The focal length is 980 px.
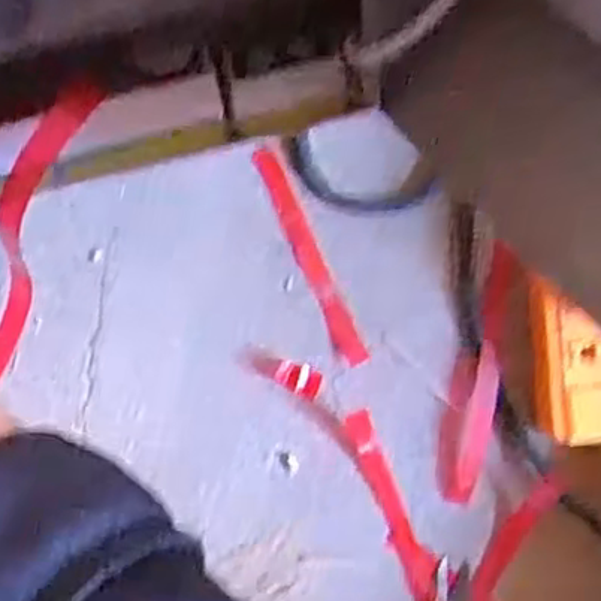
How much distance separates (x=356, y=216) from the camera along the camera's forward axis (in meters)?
0.484

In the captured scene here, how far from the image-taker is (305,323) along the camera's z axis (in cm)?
47.6

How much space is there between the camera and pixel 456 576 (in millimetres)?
490

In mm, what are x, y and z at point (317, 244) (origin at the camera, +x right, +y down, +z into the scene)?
(8, -27, 481)

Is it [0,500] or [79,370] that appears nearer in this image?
[0,500]

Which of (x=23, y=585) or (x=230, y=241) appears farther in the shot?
(x=230, y=241)

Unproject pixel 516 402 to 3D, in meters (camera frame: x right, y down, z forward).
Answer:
(0.105, 0.050, 0.485)

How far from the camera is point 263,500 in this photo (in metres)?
0.477

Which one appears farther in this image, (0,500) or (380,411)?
(380,411)

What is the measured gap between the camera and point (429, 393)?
483mm

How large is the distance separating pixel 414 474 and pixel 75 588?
12.74 inches

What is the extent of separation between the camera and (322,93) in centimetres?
35.8

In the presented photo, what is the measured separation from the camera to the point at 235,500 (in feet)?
1.564

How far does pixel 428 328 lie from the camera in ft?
1.573

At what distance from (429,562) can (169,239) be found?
0.670ft

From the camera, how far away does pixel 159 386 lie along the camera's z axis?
1.557ft

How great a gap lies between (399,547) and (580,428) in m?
0.106

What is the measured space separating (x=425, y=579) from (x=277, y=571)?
0.241ft

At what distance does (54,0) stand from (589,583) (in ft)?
1.192

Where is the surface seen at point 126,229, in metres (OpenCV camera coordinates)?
(-0.084, -0.034, 0.470)

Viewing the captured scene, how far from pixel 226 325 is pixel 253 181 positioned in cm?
7.1
